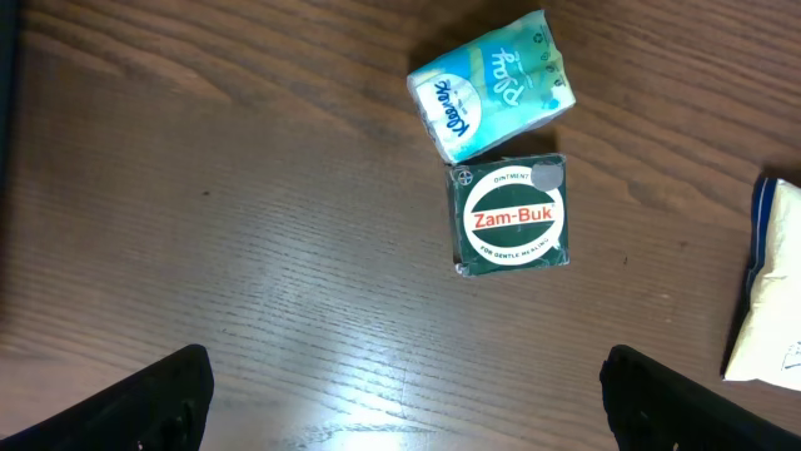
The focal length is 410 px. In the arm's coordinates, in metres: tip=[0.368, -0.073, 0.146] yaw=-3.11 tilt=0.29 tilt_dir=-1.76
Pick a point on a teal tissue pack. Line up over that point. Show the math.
Teal tissue pack: pixel (491, 89)
Where the gripper would land: (385, 237)
Offset right in the picture ≈ 0.053 m
Offset up in the picture ≈ 0.082 m
Picture right, in the arm's axes = (cos(yaw), sin(yaw)) = (cos(-3.11), sin(-3.11)) = (-1.000, -0.032)
Picture up, in the arm's axes = (-sin(yaw), cos(yaw)) = (0.032, -1.000)
Move = offset right × picture right + offset up × picture up = 0.053 × (-1.000, -0.032) + 0.082 × (0.032, -1.000) = (-0.050, -0.084) m
Target = tip + move = (0.368, -0.073) + (-0.050, -0.084) = (0.318, -0.157) m
Distance to move = √((-0.050)² + (-0.084)²) = 0.098 m
Lined up to begin with (within 0.02 m)? 0.098 ≥ 0.02, so no
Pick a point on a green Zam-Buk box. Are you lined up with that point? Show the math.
Green Zam-Buk box: pixel (507, 194)
Where the gripper would land: (385, 237)
Offset right in the picture ≈ 0.066 m
Offset up in the picture ≈ 0.029 m
Picture right, in the arm's axes = (cos(yaw), sin(yaw)) = (cos(-3.11), sin(-3.11)) = (-1.000, -0.032)
Picture up, in the arm's axes = (-sin(yaw), cos(yaw)) = (0.032, -1.000)
Move = offset right × picture right + offset up × picture up = 0.066 × (-1.000, -0.032) + 0.029 × (0.032, -1.000) = (-0.065, -0.031) m
Target = tip + move = (0.368, -0.073) + (-0.065, -0.031) = (0.303, -0.104) m
Distance to move = √((-0.065)² + (-0.031)²) = 0.072 m
Lined up (within 0.02 m)? 0.072 ≥ 0.02, so no
